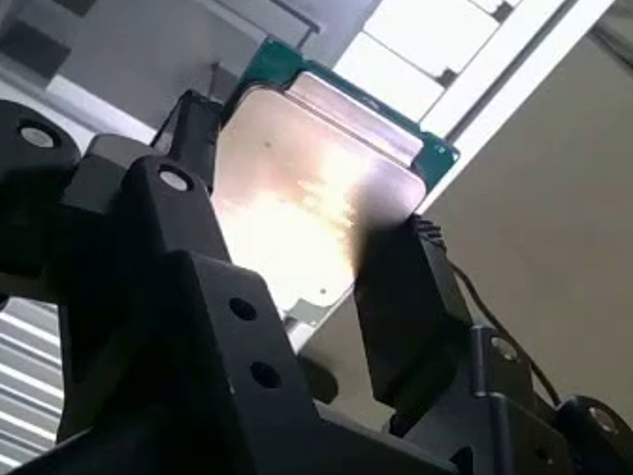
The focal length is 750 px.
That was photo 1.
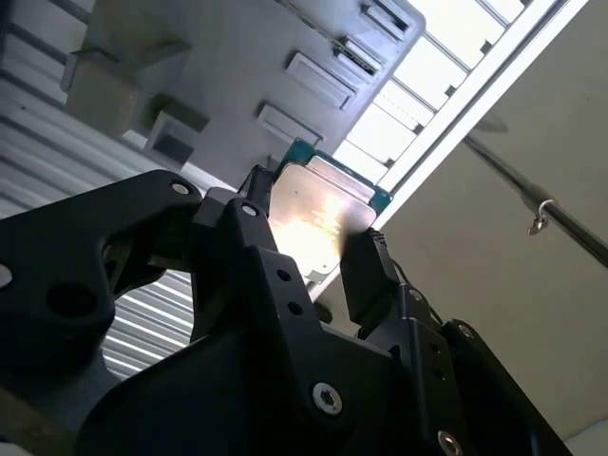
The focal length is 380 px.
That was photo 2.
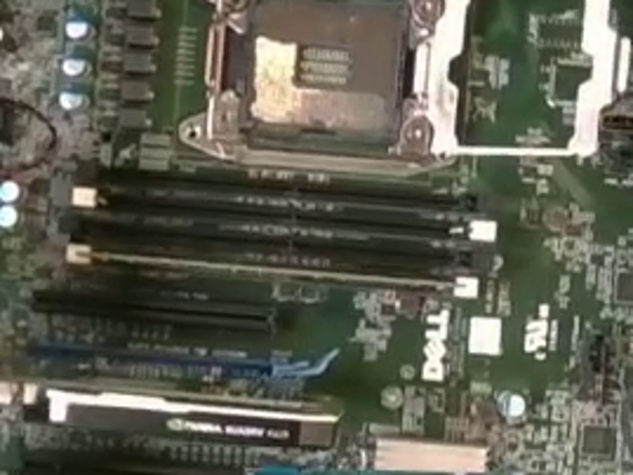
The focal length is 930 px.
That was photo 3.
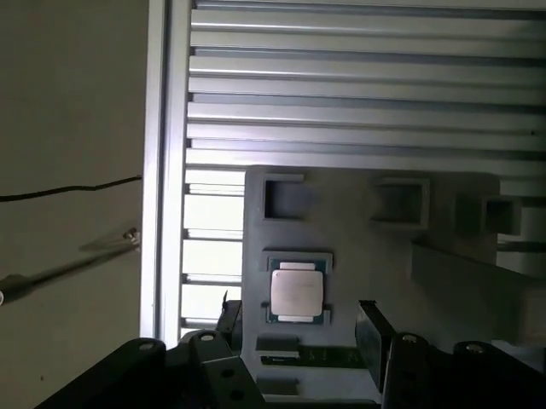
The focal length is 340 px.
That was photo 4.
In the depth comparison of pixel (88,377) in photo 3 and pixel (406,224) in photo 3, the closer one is pixel (88,377) in photo 3.
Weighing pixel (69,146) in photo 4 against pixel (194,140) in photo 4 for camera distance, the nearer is pixel (194,140) in photo 4.
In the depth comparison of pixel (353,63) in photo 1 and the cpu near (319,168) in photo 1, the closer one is the cpu near (319,168) in photo 1.
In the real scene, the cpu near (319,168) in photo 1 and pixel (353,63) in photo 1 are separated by 229 millimetres, point to point.
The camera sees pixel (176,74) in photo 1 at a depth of 351 millimetres.
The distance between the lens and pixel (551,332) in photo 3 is 349 millimetres.
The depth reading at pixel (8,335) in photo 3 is 348 millimetres.
